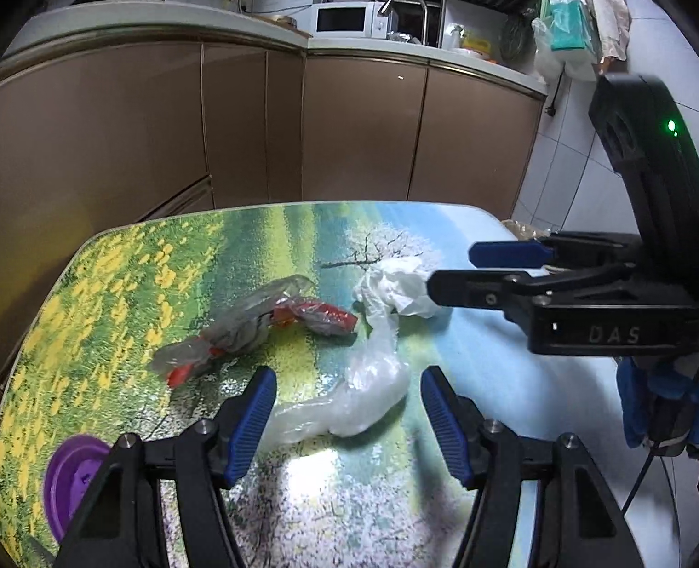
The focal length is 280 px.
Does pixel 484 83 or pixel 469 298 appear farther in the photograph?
pixel 484 83

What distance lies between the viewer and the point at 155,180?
15.11 inches

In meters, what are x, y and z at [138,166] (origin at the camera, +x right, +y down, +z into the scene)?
(-0.339, -0.195, 0.333)

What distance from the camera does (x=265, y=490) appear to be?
4.22 inches

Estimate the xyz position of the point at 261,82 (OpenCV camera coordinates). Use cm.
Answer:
(-24.2, -56.4, 61.3)

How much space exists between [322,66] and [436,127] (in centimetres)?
48.3

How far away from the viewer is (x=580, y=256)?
0.425 feet

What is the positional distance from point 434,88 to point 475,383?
102.0cm

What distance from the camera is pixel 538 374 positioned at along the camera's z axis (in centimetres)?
16.8

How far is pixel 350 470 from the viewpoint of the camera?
12.1cm

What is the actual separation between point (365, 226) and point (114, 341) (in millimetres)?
268

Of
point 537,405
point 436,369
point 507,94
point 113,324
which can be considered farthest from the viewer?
point 507,94

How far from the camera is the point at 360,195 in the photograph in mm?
1141

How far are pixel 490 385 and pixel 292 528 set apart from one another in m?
0.148

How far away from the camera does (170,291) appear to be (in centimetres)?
20.8

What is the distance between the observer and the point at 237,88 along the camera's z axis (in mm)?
519

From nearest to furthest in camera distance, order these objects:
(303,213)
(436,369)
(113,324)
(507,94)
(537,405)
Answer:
(436,369) < (537,405) < (113,324) < (303,213) < (507,94)

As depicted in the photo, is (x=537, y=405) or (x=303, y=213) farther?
(x=303, y=213)

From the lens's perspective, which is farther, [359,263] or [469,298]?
[359,263]

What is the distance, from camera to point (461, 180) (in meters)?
1.002

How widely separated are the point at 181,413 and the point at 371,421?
11.1cm

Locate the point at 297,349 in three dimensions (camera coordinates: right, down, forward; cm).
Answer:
(-3.4, 4.2, 17.7)

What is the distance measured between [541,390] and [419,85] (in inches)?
40.38
